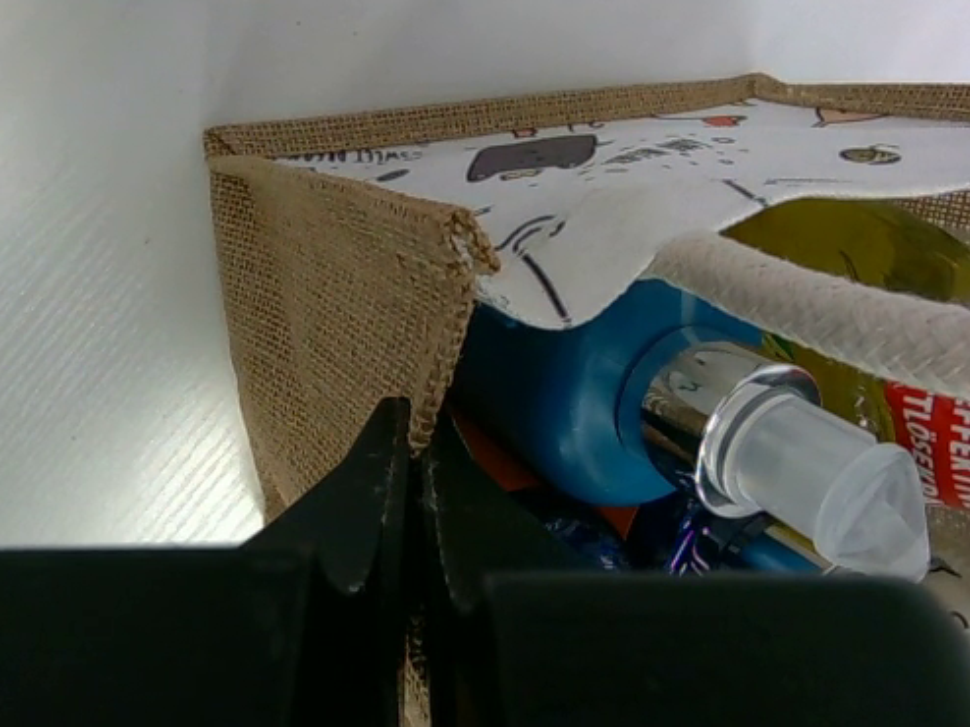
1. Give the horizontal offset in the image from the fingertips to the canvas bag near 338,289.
left by 1.4 centimetres
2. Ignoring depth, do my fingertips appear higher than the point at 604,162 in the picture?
no
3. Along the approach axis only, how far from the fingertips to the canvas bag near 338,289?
1.8 centimetres
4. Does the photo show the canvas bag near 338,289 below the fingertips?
no
